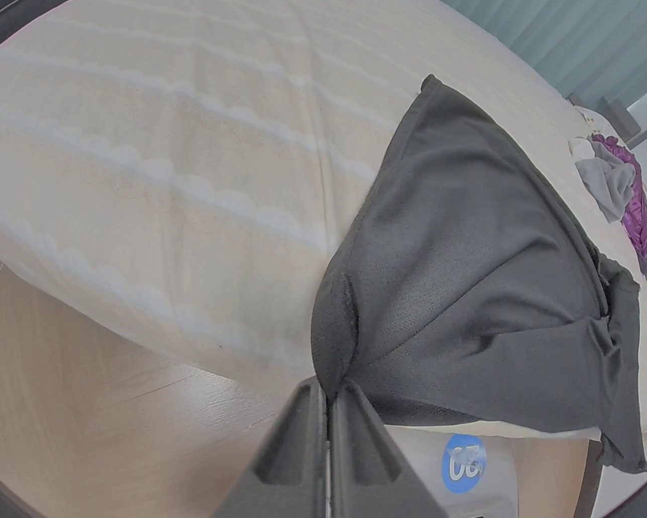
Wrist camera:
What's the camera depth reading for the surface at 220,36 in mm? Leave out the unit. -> 218
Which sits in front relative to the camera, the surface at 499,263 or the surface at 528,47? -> surface at 499,263
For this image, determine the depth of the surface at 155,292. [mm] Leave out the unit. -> 132
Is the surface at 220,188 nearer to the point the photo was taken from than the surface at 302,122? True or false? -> True
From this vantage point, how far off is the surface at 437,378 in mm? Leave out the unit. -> 151
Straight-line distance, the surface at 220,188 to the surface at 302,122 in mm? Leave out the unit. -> 93
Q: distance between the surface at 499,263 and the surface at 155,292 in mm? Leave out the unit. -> 250
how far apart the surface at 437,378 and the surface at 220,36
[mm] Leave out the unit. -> 373
